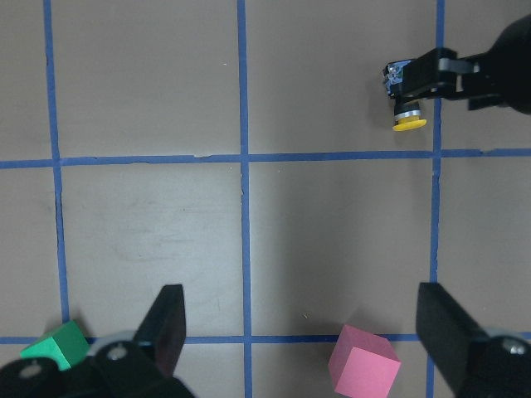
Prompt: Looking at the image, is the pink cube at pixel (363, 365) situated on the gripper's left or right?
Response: Right.

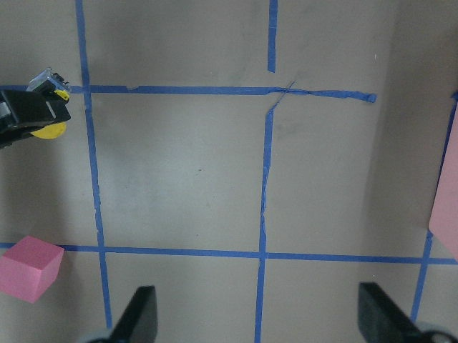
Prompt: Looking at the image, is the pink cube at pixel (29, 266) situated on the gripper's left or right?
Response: Left.

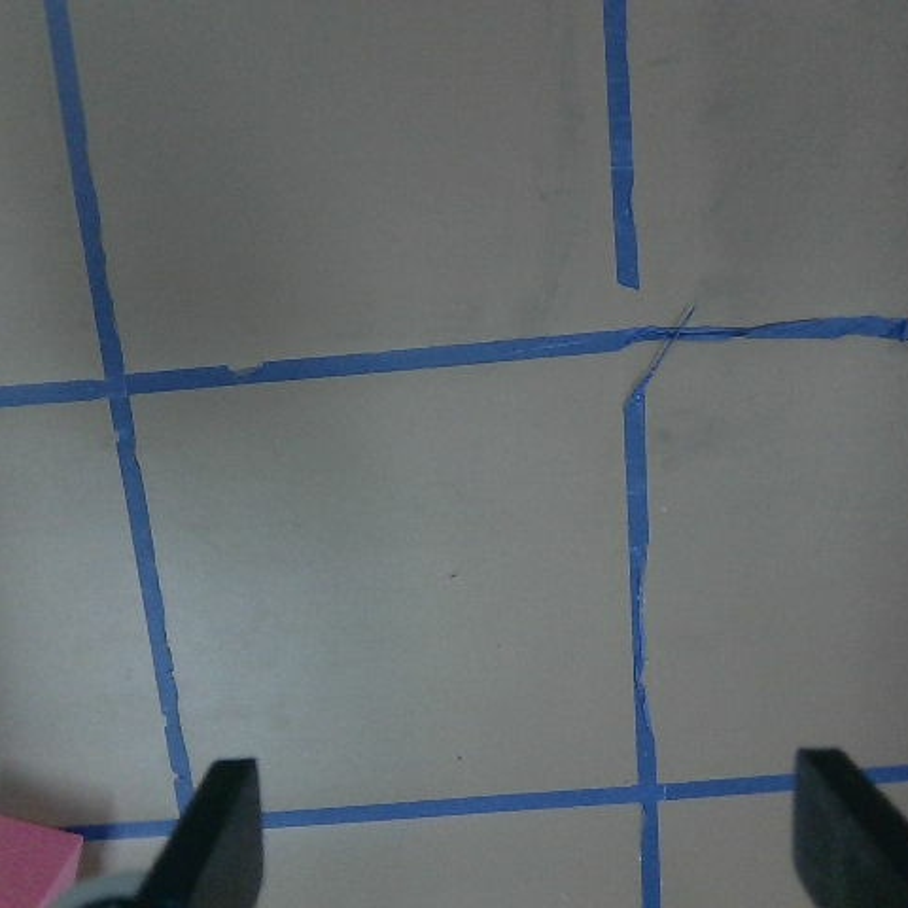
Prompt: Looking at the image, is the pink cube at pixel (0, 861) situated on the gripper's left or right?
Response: Left.

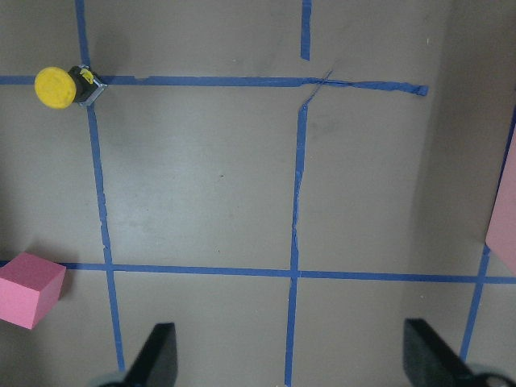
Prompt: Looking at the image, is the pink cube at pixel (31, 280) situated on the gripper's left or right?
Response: Left.

